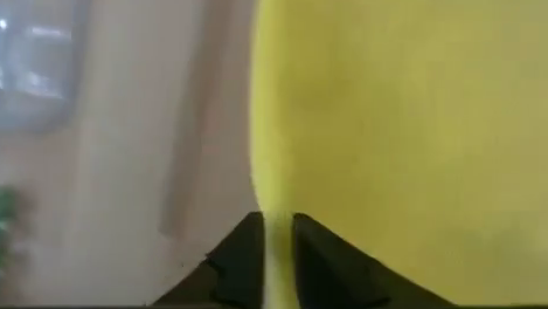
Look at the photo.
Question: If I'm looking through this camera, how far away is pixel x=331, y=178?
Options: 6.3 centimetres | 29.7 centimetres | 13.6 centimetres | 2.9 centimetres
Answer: 13.6 centimetres

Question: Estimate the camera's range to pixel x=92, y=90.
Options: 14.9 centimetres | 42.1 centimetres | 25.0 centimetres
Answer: 14.9 centimetres

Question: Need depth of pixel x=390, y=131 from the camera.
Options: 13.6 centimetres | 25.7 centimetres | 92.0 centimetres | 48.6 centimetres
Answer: 13.6 centimetres

